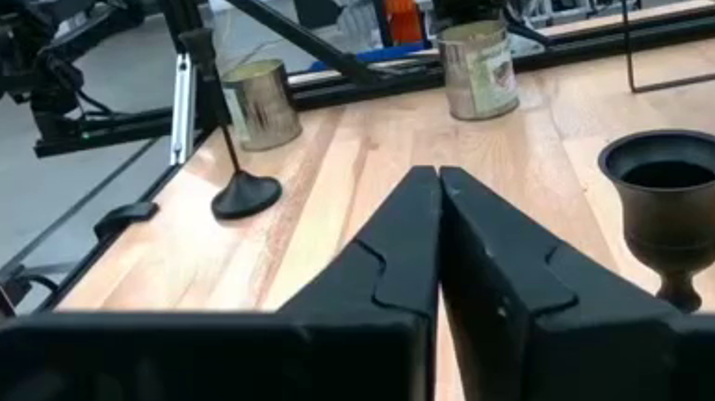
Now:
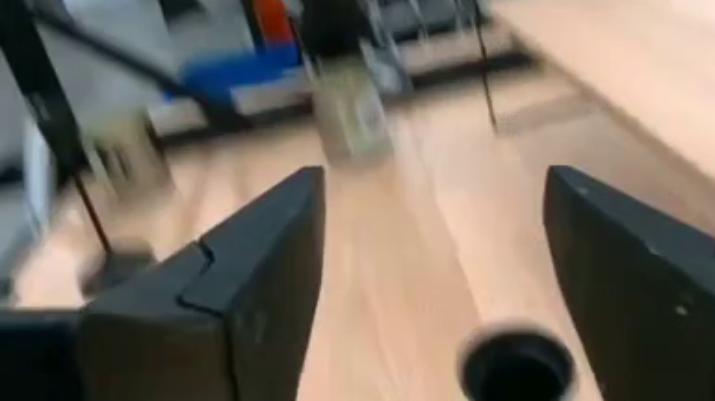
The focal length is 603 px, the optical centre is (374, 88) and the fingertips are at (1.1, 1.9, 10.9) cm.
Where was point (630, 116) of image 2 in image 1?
out of view
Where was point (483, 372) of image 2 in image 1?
[630, 164]
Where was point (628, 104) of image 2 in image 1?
out of view
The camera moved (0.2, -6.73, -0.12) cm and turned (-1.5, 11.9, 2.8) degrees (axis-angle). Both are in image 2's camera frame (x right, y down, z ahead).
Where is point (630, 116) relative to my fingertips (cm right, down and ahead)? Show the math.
Same point in image 1: out of view, so can't triangulate
Depth ≈ 32.8 cm
Right of the camera = (x - centre x) * depth / focal length = (630 - 374) * 32.8 / 603 = 13.9 cm
Down from the camera = (y - centre y) * depth / focal length = (116 - 88) * 32.8 / 603 = 1.5 cm
From the fingertips = (right, down, depth) - fingertips = (13.9, 1.5, 32.8) - (1.1, 1.9, 10.9) = (12.8, -0.4, 21.9) cm
Is that point where the fingertips would close? no
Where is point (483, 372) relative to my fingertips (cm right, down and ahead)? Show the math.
Same point in image 1: (630, 164)
Lens distortion: small
Corrected for the turn = (630, 164) rotated by (1.5, -11.9, -2.8) degrees = (495, 135)
Parallax in y = 135 - 372 = -237 px
Pixels from centre = 135 - 88 = 47 px
Depth = (focal length * move down - pixels from centre * move ahead) / parallax = (603 * (-6.73) - 47 * (-0.12)) / (-237) = (-4058.19 - (-5.64)) / (-237) = -4052.55 / (-237) = 17.1 cm
Right of the camera = (x - centre x) * depth / focal length = (483 - 374) * 17.1 / 603 = 3.1 cm
Down from the camera = (y - centre y) * depth / focal length = (372 - 88) * 17.1 / 603 = 8.1 cm
From the fingertips = (right, down, depth) - fingertips = (3.1, 8.1, 17.1) - (1.1, 1.9, 10.9) = (2.0, 6.2, 6.2) cm
Is that point where the fingertips would close? no
